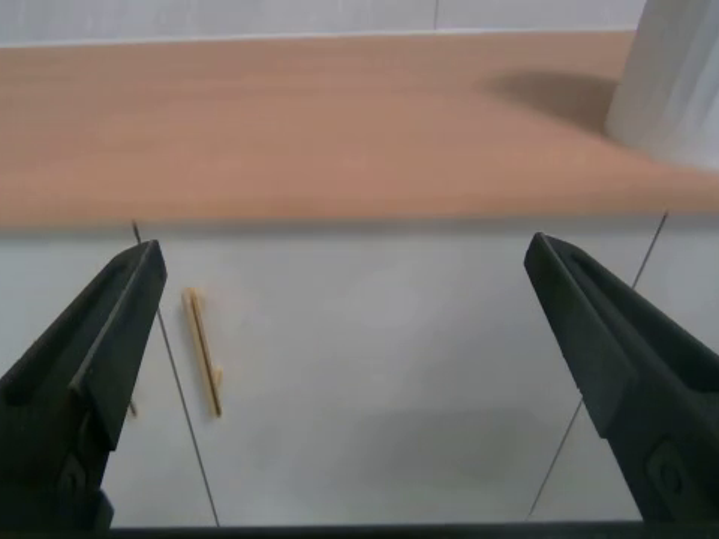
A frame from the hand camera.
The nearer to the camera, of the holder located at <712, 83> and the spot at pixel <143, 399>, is the holder located at <712, 83>.
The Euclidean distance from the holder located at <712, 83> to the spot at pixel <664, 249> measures 12.1 cm.
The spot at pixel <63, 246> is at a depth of 34.2 cm.
